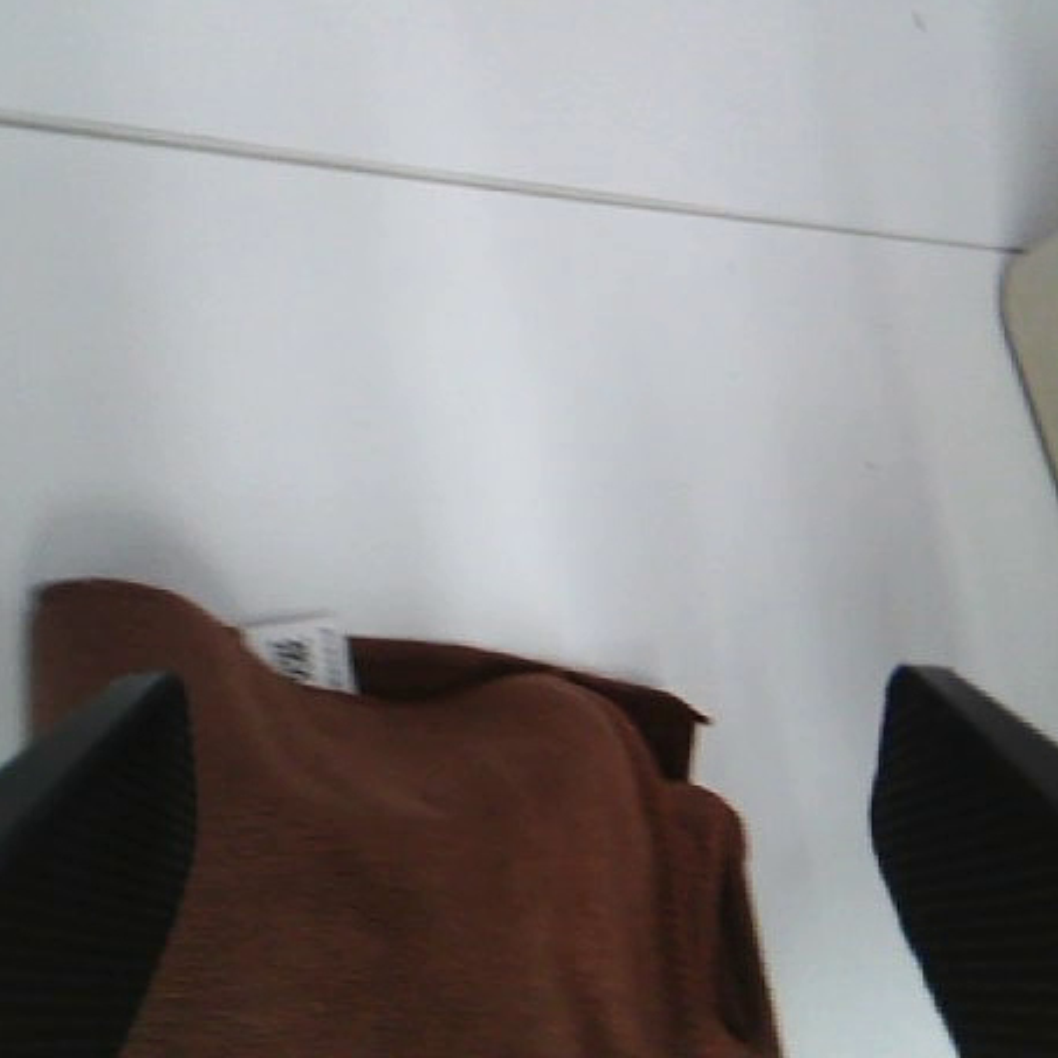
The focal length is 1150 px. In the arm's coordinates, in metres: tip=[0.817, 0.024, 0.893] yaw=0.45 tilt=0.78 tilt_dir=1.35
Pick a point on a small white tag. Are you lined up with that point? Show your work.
Small white tag: pixel (301, 653)
Where the gripper would land, going straight down: (135, 721)
Error right in the image ~ 0.036 m
Error up in the image ~ 0.016 m
Image right, in the arm's axes = (cos(yaw), sin(yaw)) = (cos(0.45), sin(0.45)) = (0.900, 0.435)
Image up, in the arm's axes = (-sin(yaw), cos(yaw)) = (-0.435, 0.900)
Move = error right * image right + error up * image up = 0.036 * (0.900, 0.435) + 0.016 * (-0.435, 0.900) = (0.025, 0.030) m
Goal = tip + move = (0.817, 0.024) + (0.025, 0.030) = (0.842, 0.054) m
Distance to move = sqrt(0.025**2 + 0.030**2) = 0.039 m
Lined up (within 0.02 m)? 0.039 >= 0.02, so no
